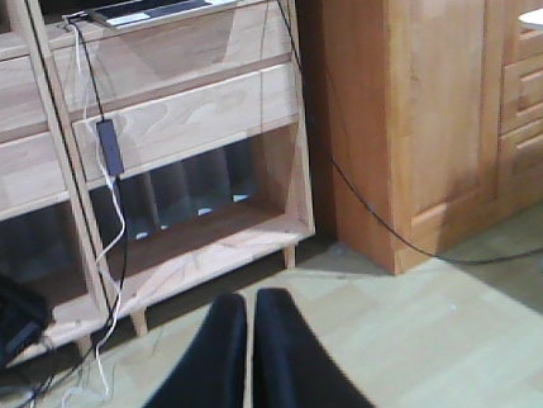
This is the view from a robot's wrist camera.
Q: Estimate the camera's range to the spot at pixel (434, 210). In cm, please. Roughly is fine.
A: 172
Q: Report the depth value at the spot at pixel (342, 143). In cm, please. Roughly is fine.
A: 170
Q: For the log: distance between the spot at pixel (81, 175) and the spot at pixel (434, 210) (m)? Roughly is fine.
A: 0.94
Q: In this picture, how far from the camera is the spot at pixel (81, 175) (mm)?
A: 1322
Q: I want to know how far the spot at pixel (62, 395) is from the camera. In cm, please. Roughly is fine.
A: 145
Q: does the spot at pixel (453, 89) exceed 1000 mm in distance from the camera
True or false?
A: True
